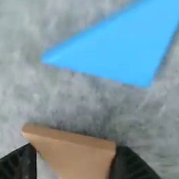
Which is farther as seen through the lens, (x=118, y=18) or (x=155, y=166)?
(x=155, y=166)

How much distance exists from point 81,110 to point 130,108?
1.7 centimetres

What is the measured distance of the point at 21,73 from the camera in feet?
0.349

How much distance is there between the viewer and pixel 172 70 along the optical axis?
10.9cm

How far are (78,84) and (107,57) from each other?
0.019 meters

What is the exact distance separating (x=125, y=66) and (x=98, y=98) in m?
0.020

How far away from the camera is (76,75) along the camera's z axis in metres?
0.108

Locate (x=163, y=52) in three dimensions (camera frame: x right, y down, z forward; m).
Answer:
(0.021, -0.011, 0.096)

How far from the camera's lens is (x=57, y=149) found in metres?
0.110

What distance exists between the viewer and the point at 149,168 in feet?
0.354

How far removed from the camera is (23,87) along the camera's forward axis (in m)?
0.109

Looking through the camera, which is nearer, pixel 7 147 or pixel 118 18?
pixel 118 18

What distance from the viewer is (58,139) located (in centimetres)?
10.9

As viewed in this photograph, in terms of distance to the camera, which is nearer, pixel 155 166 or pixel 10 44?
pixel 10 44

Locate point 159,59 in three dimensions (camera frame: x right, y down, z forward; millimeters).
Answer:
(20, -9, 96)

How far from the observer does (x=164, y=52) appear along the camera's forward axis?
4.16 inches

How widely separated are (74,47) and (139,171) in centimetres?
4.7
